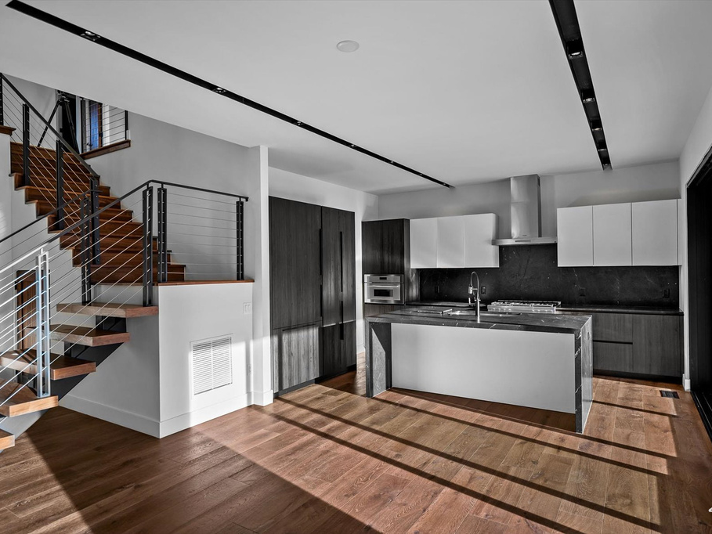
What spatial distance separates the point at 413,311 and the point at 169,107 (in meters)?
3.13

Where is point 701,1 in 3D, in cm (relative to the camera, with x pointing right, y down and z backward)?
(167, -128, -233)

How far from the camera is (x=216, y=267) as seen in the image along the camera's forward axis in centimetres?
517

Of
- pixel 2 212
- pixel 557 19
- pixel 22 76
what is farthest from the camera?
pixel 2 212

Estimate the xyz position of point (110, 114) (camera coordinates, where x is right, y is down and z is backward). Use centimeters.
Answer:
(-335, -208, -635)

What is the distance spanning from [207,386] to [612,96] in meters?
4.09

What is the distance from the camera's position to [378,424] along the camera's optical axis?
407 centimetres

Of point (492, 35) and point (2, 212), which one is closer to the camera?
point (492, 35)

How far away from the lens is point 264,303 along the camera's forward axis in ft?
15.5

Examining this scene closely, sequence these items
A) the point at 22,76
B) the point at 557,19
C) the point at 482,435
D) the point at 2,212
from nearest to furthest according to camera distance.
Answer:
the point at 557,19, the point at 22,76, the point at 482,435, the point at 2,212

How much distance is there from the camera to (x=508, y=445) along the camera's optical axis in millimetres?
3600

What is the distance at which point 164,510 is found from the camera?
265 centimetres

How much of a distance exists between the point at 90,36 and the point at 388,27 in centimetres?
160

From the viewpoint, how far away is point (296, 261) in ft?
17.3

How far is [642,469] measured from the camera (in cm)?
315

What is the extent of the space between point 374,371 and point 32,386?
9.85 ft

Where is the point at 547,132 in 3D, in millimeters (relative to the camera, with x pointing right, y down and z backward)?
(1804, -1266, -4505)

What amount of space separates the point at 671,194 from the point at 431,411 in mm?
4234

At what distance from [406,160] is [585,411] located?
10.5 feet

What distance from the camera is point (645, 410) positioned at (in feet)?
14.5

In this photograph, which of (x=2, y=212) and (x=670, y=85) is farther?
(x=2, y=212)

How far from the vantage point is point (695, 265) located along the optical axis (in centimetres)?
483

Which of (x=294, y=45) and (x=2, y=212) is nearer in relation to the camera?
(x=294, y=45)
